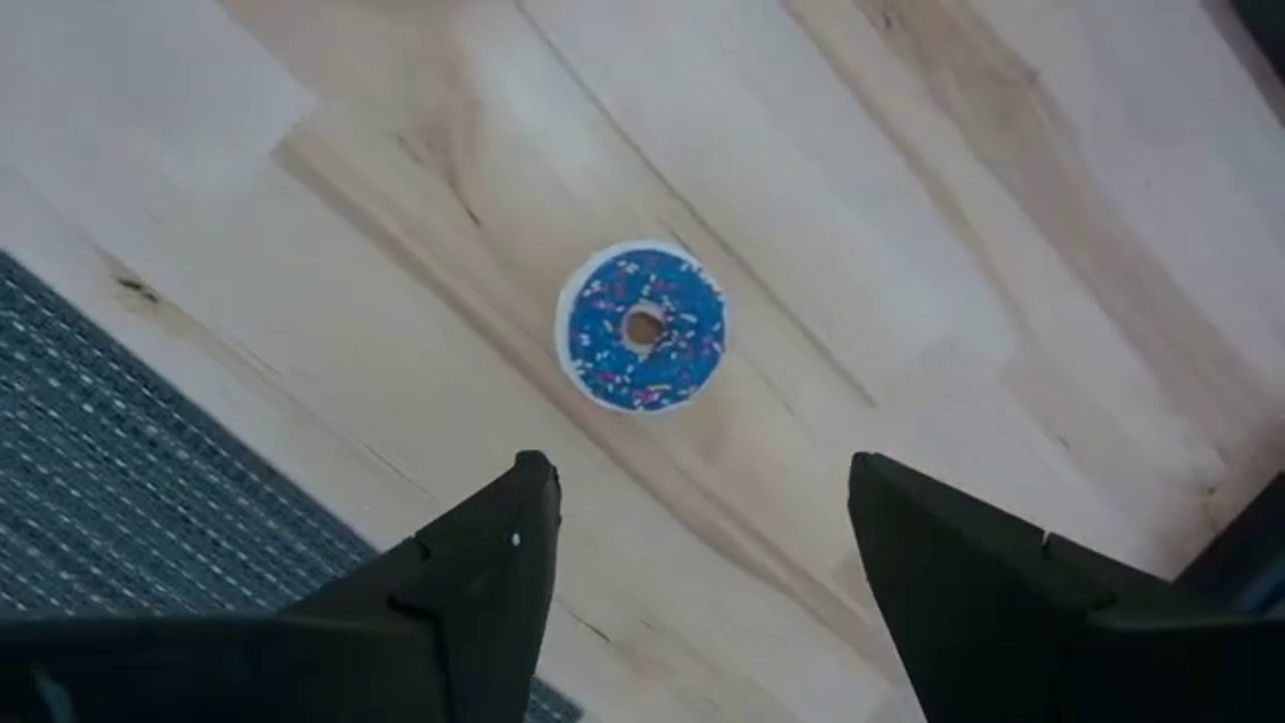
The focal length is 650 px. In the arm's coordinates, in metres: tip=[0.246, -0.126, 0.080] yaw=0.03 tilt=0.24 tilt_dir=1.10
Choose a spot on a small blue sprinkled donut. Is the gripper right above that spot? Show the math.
Small blue sprinkled donut: pixel (643, 328)
Where the gripper would land: (651, 391)
Offset right in the picture ≈ -0.002 m
Offset up in the picture ≈ 0.018 m
Picture right, in the arm's axes = (cos(yaw), sin(yaw)) = (cos(0.03), sin(0.03)) = (1.000, 0.030)
Picture up, in the arm's axes = (-sin(yaw), cos(yaw)) = (-0.030, 1.000)
Move = offset right * picture right + offset up * picture up = -0.002 * (1.000, 0.030) + 0.018 * (-0.030, 1.000) = (-0.003, 0.018) m
Goal = tip + move = (0.246, -0.126) + (-0.003, 0.018) = (0.243, -0.108) m
Distance to move = sqrt((-0.003)^2 + 0.018^2) = 0.018 m
Lined up (within 0.02 m)? 0.018 < 0.02, so yes
